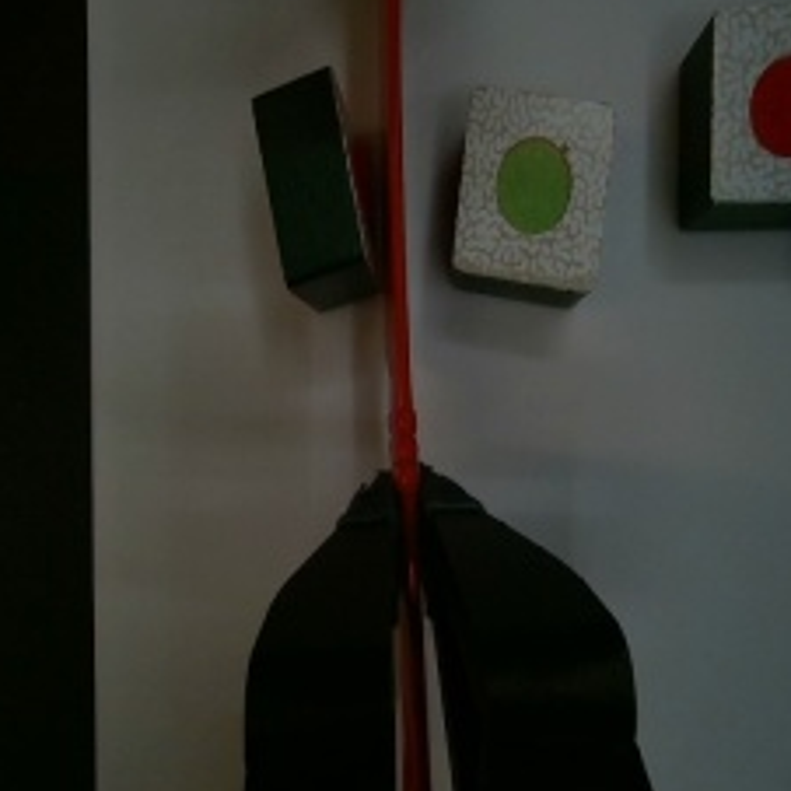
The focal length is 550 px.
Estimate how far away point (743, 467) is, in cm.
15.1
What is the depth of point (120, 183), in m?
0.164
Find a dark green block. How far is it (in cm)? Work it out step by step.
Position in the image: (320, 229)
Endpoints: (269, 199), (355, 183)
Size in the image = sqrt((355 - 269)^2 + (199 - 183)^2) = 87 px
True size ≈ 2.1 cm
Depth = focal length * true size / size in the image = 550 * 2.1 / 87 = 13.3 cm
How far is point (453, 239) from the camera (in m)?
0.156
